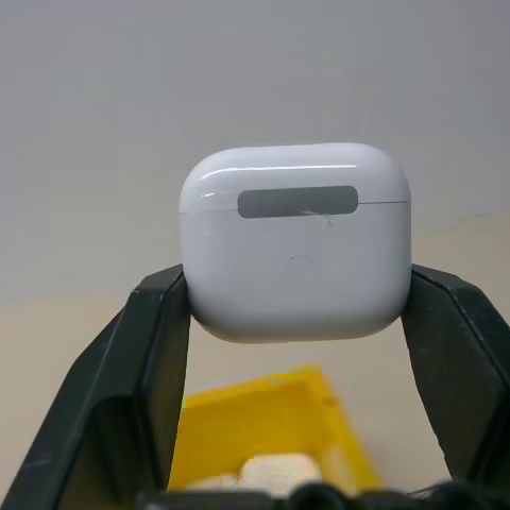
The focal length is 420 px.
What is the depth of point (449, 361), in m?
0.072
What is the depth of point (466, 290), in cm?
7.5
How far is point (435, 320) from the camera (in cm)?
8.0
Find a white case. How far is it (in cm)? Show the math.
Pixel: (294, 231)
Edge pixels: (182, 248), (409, 237)
Apparent span = sqrt((409 - 182)**2 + (248 - 237)**2) = 227 px
True span ~ 4.7 cm
Distance from the camera = focal length * true span / apparent span = 420 * 4.7 / 227 = 8.7 cm
